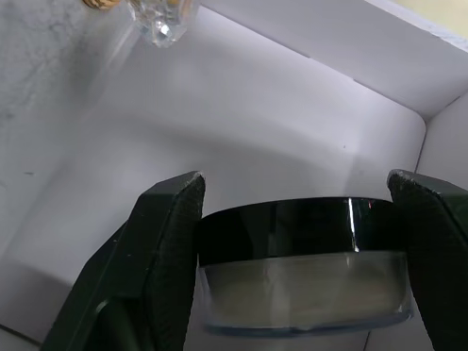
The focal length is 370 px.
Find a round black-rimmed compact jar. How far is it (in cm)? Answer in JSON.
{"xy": [294, 267], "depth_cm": 7.3}
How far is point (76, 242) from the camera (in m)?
0.125
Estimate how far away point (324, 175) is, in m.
0.147
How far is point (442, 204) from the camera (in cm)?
7.1
